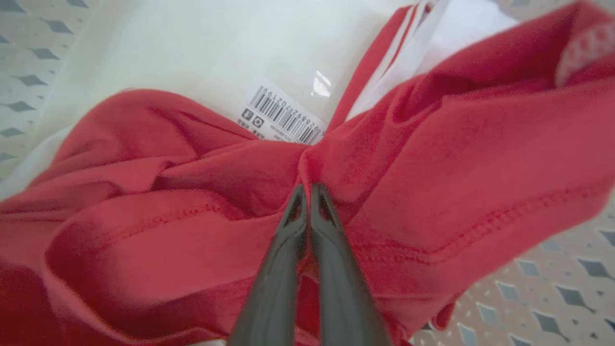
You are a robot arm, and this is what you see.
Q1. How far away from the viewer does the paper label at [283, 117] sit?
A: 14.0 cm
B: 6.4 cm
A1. A

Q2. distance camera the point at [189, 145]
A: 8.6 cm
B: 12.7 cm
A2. B

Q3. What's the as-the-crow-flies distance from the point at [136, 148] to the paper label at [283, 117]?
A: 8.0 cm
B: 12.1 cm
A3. A

